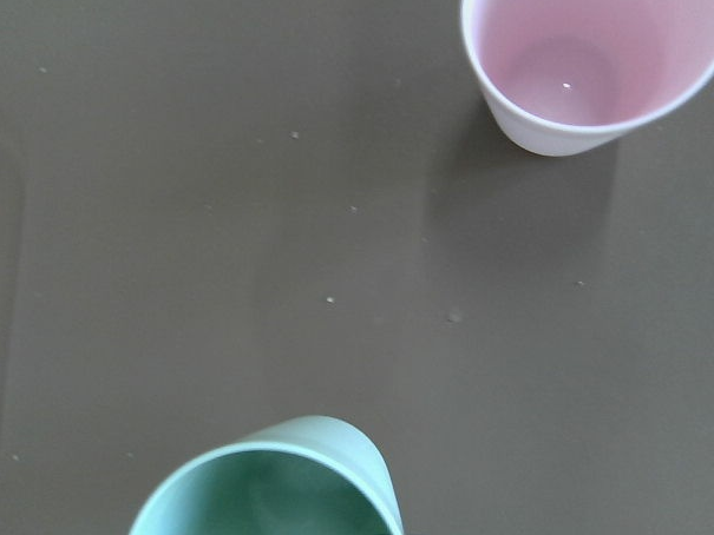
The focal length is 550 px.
### At what distance from the camera does the point at (6, 475) appear? Reply in plain English.
The distance between the lens and the point at (6, 475) is 0.307 m.

### At what distance from the camera does the point at (113, 211) appear? Reply in plain English.
The distance between the lens and the point at (113, 211) is 0.292 m.

### At what distance from the camera does the point at (708, 372) appear? Reply in plain English.
The distance between the lens and the point at (708, 372) is 0.228 m.

### At what distance from the camera does the point at (635, 402) appear? Reply in plain English.
The distance between the lens and the point at (635, 402) is 0.234 m.

### At what distance from the camera does the point at (261, 106) appear? Reply in plain English.
The distance between the lens and the point at (261, 106) is 0.273 m.

### At what distance from the camera does the point at (183, 358) appear? Reply in plain English.
The distance between the lens and the point at (183, 358) is 0.282 m.

